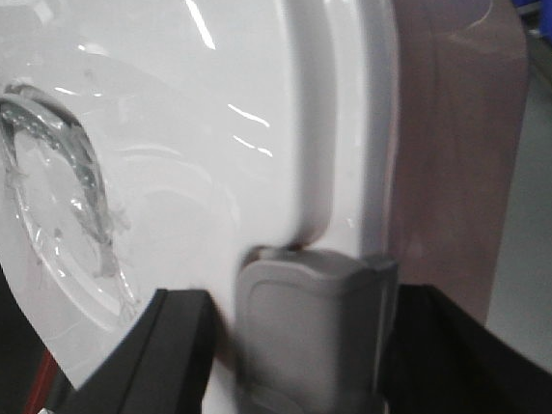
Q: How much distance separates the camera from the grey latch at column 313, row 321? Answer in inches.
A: 3 inches from the camera.
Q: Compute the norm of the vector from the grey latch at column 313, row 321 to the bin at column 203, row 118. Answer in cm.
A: roughly 5 centimetres
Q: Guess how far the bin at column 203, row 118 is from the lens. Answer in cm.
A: I'd estimate 10 centimetres.
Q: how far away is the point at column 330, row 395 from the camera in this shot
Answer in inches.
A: Around 4 inches.
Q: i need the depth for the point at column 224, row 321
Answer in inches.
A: Looks like 4 inches.
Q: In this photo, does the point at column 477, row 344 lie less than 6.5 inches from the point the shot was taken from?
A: Yes
